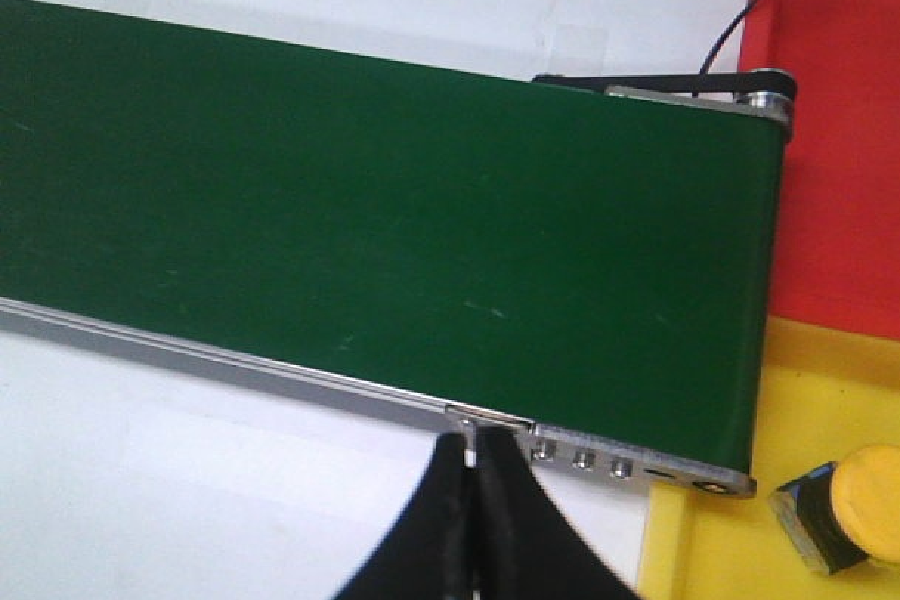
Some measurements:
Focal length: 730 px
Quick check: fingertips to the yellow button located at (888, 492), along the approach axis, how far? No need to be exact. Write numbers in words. eleven centimetres
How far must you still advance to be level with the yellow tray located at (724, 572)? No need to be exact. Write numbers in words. fifteen centimetres
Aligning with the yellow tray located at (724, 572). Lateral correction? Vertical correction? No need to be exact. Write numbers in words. ten centimetres right / fifteen centimetres down
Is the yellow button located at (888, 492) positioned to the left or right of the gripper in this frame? right
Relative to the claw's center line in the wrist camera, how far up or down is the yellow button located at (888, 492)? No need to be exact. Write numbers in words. eight centimetres down
